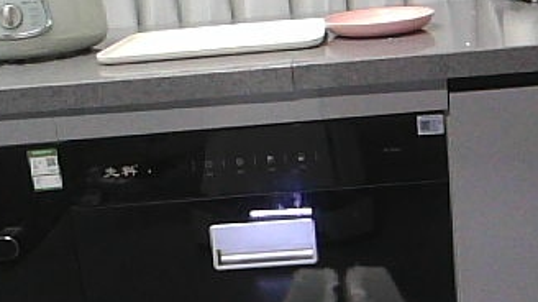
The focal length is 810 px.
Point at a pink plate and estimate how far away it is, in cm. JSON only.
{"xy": [387, 20], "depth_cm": 146.6}
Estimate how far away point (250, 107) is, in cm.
121.1
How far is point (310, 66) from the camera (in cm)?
118.1
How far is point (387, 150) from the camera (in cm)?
122.9
